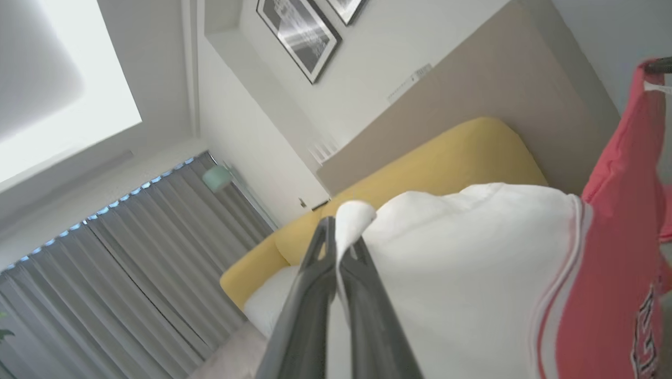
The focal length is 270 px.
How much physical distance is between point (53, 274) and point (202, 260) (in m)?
1.439

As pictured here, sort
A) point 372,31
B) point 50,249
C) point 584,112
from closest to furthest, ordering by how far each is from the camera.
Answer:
point 584,112, point 372,31, point 50,249

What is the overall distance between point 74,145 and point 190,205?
132.4 cm

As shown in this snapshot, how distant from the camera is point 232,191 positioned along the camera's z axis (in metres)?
3.596

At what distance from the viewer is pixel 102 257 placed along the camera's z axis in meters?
2.819

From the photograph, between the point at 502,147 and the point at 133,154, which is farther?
the point at 133,154

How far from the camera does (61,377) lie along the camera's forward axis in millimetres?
2383

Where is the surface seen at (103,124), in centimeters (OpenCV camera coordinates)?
(-198.4, -56.2, 225.8)

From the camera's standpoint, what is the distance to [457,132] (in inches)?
34.02

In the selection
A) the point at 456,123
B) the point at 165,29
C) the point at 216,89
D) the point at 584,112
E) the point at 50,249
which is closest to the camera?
the point at 584,112

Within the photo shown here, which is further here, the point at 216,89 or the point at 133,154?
the point at 133,154

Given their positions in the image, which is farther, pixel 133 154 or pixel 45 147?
pixel 133 154

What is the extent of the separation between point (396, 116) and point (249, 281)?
84.84 inches

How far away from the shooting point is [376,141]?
139.1cm

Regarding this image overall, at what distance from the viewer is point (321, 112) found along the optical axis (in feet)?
6.470

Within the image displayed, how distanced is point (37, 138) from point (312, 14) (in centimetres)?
218.1

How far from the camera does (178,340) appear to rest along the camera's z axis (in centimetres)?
288.9

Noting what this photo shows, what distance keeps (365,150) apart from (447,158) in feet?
2.269

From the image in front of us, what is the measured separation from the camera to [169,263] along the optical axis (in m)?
3.067

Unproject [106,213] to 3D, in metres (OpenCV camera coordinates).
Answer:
(-2.591, 0.267, 2.950)

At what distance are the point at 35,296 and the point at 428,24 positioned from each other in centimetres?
407.8

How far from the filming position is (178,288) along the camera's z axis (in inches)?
119.50

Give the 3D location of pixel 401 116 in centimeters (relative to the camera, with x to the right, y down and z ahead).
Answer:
(28.9, -32.1, 119.9)
